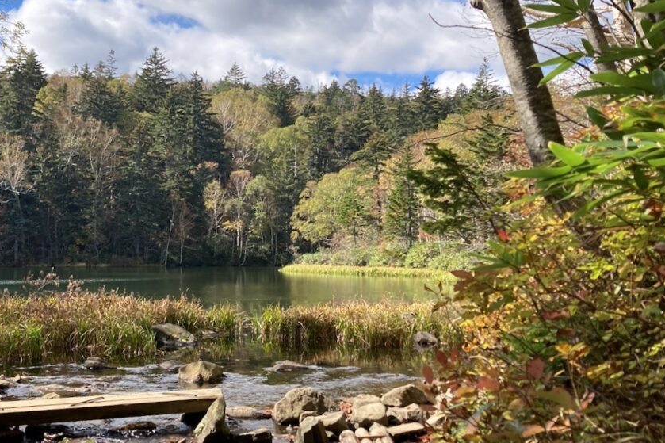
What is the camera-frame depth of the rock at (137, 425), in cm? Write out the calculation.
Edges: (118, 427), (157, 426)
Physical size across the line of sight ≈ 38.1 cm
Size in pixels = sqrt((157 - 118)^2 + (427 - 426)^2) = 39 px
Focal length ≈ 570 px
Depth = focal length * physical size / size in pixels = 570 * 38.1 / 39 = 556.8 cm
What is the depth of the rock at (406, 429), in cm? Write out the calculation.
Edges: (388, 434), (424, 425)
Physical size across the line of sight ≈ 33.6 cm
Size in pixels = sqrt((424 - 388)^2 + (434 - 425)^2) = 37 px
Depth = focal length * physical size / size in pixels = 570 * 33.6 / 37 = 517.6 cm
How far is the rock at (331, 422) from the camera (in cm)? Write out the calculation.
Edges: (326, 412), (339, 434)
Physical size across the line of sight ≈ 23.7 cm
Size in pixels = sqrt((339 - 326)^2 + (434 - 412)^2) = 26 px
Depth = focal length * physical size / size in pixels = 570 * 23.7 / 26 = 519.6 cm
